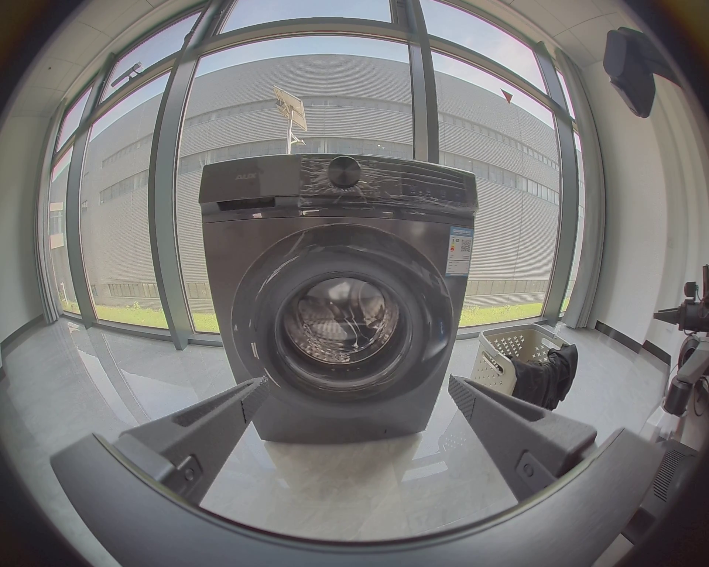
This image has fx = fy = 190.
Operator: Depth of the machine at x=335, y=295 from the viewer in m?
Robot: approximately 0.407m
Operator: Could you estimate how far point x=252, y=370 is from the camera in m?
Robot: approximately 0.382m
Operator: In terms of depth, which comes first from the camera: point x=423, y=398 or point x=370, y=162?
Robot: point x=370, y=162
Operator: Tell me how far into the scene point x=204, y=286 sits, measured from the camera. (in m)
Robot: approximately 1.005m
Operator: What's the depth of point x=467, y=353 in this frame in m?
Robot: approximately 1.048m
